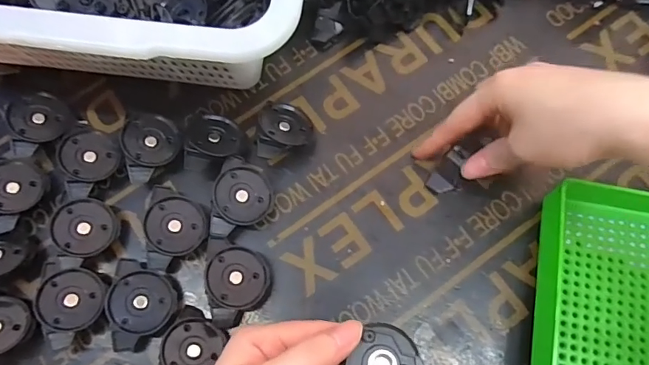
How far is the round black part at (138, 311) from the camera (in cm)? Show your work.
Opposite edges: (133, 260), (133, 351)
Actual size ≈ 6.3 cm
Size in pixels = 351 - 260 = 91 px
Focal length ≈ 450 px
Distance from the camera = focal length * actual size / size in pixels = 450 * 6.3 / 91 = 31.2 cm
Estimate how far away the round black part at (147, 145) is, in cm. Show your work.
Opposite edges: (145, 114), (145, 184)
Actual size ≈ 5.2 cm
Size in pixels = 184 - 114 = 70 px
Distance from the camera = focal length * actual size / size in pixels = 450 * 5.2 / 70 = 33.4 cm
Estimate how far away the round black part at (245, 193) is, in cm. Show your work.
Opposite edges: (227, 160), (227, 236)
Actual size ≈ 5.5 cm
Size in pixels = 236 - 160 = 76 px
Distance from the camera = focal length * actual size / size in pixels = 450 * 5.5 / 76 = 32.6 cm
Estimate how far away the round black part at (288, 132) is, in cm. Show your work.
Opposite edges: (256, 132), (314, 132)
Actual size ≈ 4.3 cm
Size in pixels = 314 - 256 = 58 px
Distance from the camera = focal length * actual size / size in pixels = 450 * 4.3 / 58 = 33.4 cm
